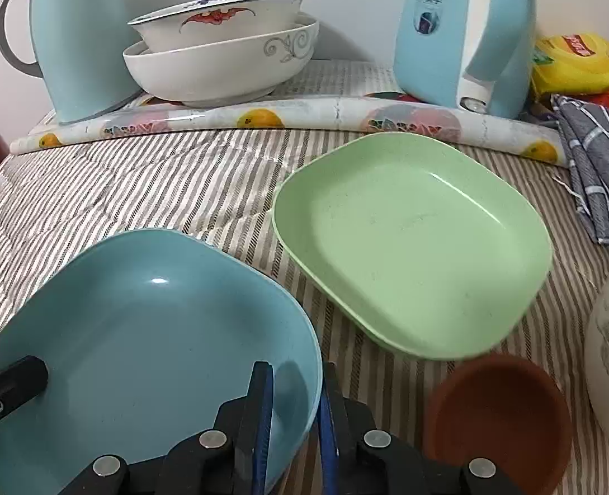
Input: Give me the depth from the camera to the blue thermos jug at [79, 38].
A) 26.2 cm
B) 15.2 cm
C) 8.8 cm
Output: A
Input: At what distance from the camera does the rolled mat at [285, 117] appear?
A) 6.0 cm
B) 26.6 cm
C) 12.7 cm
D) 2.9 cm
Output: B
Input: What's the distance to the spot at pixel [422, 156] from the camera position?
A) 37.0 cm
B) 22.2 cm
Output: B
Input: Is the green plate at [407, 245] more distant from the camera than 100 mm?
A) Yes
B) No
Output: A
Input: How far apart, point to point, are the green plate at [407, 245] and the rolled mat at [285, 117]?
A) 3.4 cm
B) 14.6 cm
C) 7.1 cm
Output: B
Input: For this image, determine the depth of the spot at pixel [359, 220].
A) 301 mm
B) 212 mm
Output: B
